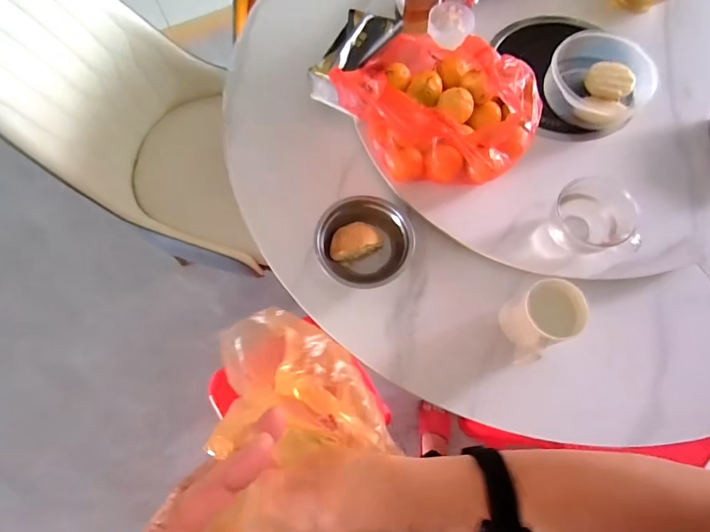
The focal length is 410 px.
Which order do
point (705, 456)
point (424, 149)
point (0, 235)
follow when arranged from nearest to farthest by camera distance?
point (424, 149), point (705, 456), point (0, 235)

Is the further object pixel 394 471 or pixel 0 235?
pixel 0 235

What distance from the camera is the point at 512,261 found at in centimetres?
63.8

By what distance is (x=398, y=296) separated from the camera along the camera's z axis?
2.013 feet

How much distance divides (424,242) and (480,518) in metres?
0.417

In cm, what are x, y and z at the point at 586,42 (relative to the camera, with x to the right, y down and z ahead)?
(38.5, -37.2, 68.4)

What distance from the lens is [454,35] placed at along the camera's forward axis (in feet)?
2.356

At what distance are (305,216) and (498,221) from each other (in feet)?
1.001

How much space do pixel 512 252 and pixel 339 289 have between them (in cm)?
27.5

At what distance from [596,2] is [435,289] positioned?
679mm

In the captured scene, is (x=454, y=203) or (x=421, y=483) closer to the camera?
(x=421, y=483)

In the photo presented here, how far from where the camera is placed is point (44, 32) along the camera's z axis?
0.827 meters

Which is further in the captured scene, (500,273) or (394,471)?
(500,273)

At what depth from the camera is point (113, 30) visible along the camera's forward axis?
92.9 cm

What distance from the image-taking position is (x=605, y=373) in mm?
627

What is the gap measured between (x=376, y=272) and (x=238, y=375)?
0.348 meters

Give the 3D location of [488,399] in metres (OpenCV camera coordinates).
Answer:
(0.196, 0.197, 0.604)

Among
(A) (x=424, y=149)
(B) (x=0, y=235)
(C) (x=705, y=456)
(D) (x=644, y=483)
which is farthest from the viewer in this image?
(B) (x=0, y=235)

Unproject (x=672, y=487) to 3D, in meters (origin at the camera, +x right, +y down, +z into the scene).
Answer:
(0.204, 0.143, 0.264)

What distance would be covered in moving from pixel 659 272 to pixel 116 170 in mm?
1155

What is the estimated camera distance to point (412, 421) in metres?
1.402

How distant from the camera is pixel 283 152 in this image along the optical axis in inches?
27.00

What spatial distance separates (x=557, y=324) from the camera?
1.652 ft
